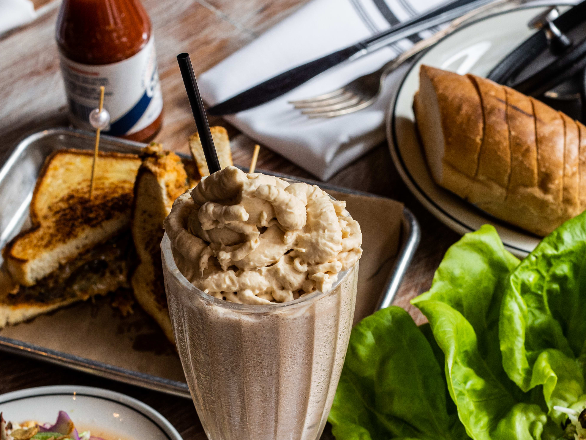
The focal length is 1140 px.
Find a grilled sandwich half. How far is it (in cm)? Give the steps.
Location: (67, 237)
Opposite edges: (1, 327), (124, 154)
Size in the image = √((124 − 1)² + (327 − 154)²) = 212 px
Physical size ≈ 14.4 cm
Depth = focal length × physical size ÷ size in the image = 1140 × 14.4 ÷ 212 = 77.4 cm
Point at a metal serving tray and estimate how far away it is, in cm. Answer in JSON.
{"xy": [99, 319], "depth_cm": 75.2}
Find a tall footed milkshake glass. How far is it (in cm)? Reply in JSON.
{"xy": [261, 407], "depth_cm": 57.3}
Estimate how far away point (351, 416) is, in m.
0.660
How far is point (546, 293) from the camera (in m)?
0.671
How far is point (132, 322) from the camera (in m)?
0.748
